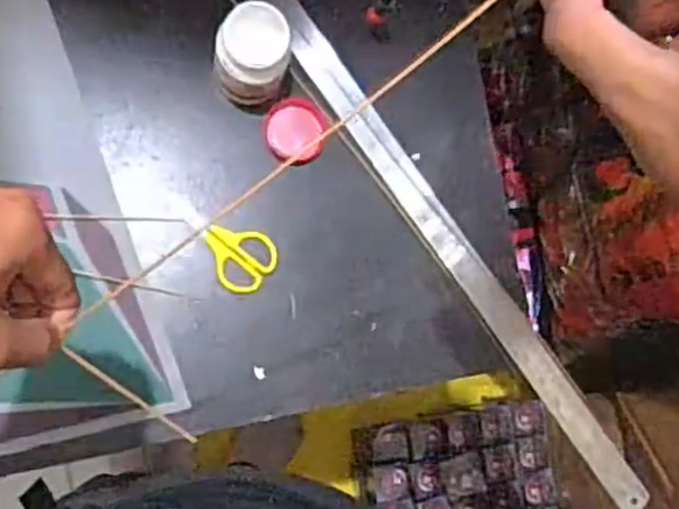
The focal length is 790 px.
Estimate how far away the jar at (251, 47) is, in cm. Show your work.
Endpoints: (251, 0), (251, 107)
True size ≈ 8.7 cm
Size in the image = 107 − 0 = 107 px
Distance from the camera = focal length × true size / size in the image = 790 × 8.7 / 107 = 64.2 cm
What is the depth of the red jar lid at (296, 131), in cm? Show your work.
Endpoints: (296, 97), (296, 164)
True size ≈ 5.7 cm
Size in the image = 164 − 97 = 67 px
Distance from the camera = focal length × true size / size in the image = 790 × 5.7 / 67 = 67.2 cm
